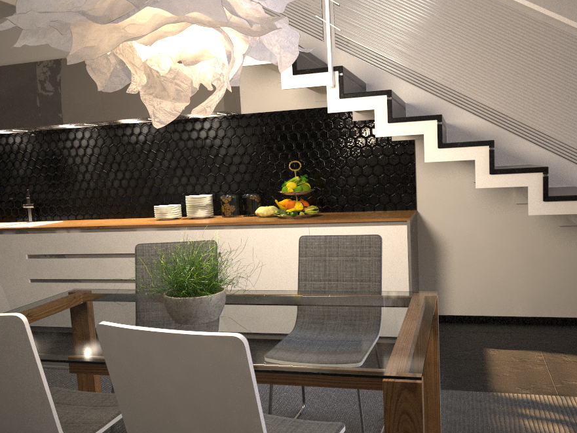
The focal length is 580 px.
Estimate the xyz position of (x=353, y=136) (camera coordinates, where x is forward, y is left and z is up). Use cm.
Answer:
(452, -50, 62)

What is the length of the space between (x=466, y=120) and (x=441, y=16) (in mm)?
1102

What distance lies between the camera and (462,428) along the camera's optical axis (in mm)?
2685

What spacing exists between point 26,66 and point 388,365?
4.45 m

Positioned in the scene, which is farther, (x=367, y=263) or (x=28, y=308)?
(x=367, y=263)

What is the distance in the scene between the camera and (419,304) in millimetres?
2234

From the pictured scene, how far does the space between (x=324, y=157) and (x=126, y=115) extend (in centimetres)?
162

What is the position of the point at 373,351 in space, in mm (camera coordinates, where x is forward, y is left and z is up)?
(1707, -253, -401)

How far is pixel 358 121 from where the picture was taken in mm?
4495

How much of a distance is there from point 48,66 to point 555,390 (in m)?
4.41

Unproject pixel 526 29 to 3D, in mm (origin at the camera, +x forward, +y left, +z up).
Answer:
(3246, -1325, 1043)

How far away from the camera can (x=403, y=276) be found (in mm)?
3915

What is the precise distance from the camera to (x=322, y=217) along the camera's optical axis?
4.27 metres

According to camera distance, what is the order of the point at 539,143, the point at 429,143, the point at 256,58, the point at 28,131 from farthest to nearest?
the point at 28,131, the point at 429,143, the point at 539,143, the point at 256,58

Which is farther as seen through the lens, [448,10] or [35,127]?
[35,127]

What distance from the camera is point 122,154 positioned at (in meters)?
5.11

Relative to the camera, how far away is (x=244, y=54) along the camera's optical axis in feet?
8.07

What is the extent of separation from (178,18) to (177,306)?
3.22ft

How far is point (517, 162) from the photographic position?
4.21 meters

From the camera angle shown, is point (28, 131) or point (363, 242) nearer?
point (363, 242)

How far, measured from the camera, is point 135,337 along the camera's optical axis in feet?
4.50

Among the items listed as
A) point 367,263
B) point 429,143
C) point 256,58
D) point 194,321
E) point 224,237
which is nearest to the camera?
point 194,321

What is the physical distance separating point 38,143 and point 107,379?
267 cm
